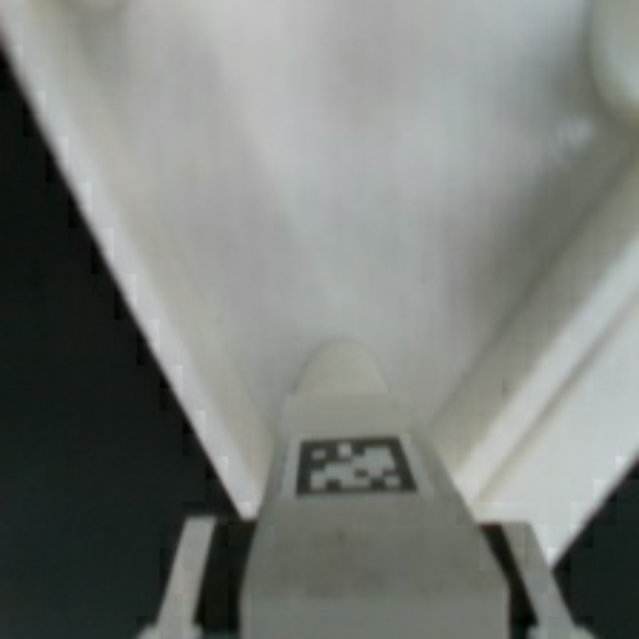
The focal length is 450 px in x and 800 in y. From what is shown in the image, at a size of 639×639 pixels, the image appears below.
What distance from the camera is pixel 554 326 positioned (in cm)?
12.6

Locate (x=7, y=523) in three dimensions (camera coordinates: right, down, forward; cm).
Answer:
(-10.9, 4.0, 15.4)

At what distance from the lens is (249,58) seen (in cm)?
13.7

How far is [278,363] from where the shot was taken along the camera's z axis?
147 mm

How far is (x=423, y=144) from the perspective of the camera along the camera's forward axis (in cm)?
14.0

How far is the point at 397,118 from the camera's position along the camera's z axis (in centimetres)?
14.0

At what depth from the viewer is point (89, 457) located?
0.151m

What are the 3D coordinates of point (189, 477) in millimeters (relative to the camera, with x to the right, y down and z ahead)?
(-45, 31, 152)

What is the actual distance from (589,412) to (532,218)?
0.127 ft

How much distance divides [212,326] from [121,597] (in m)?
0.066

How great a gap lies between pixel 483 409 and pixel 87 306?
4.92 inches

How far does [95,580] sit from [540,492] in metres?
0.144

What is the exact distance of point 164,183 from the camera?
0.462ft

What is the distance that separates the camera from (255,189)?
14.1 centimetres

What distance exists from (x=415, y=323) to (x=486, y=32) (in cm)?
5.4

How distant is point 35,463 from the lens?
15.2cm

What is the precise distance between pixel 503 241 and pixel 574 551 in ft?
0.221

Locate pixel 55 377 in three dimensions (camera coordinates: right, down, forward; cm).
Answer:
(-8.8, 1.2, 14.9)
